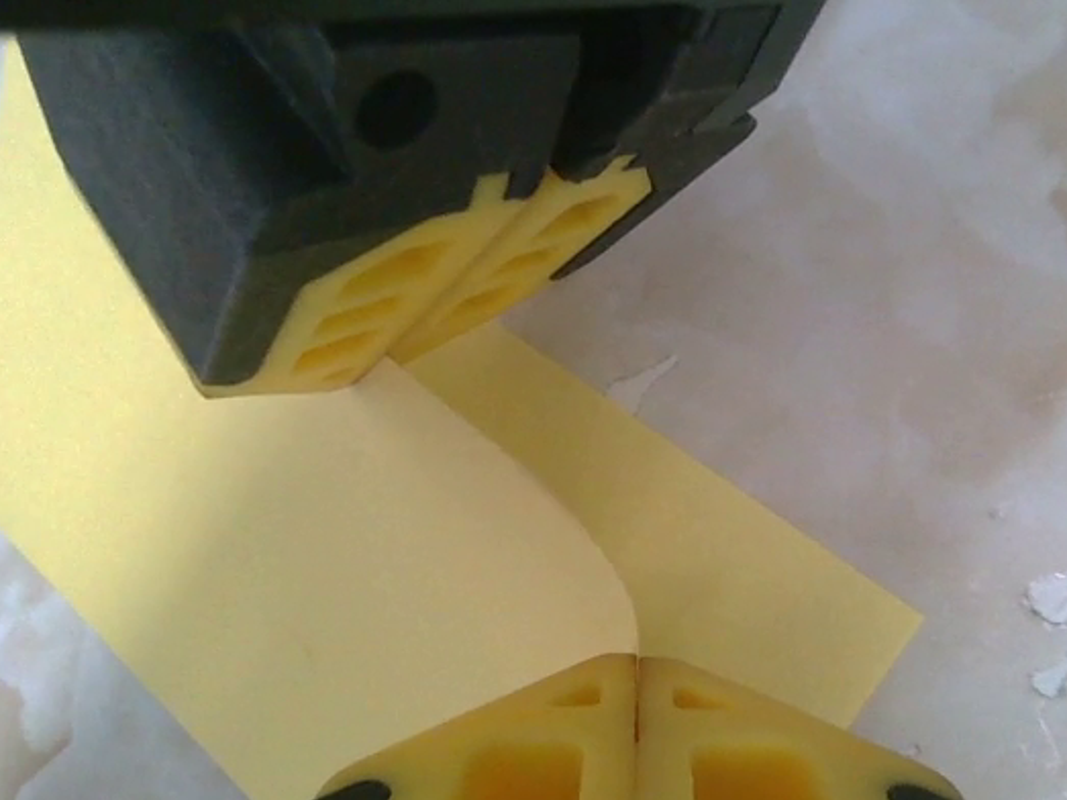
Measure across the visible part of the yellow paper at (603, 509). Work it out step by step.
True size ≈ 8.5 cm
Edges: (451, 405), (869, 693)
Apparent size = √((869 − 451)² + (693 − 405)²) = 508 px
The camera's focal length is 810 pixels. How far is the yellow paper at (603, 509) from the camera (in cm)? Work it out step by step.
Depth = focal length × true size / apparent size = 810 × 8.5 / 508 = 13.6 cm
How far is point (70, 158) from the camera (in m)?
0.084
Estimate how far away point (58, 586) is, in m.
0.166
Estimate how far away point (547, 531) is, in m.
0.137
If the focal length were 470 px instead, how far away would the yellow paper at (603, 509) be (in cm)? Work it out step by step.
Depth = focal length × true size / apparent size = 470 × 8.5 / 508 = 7.9 cm
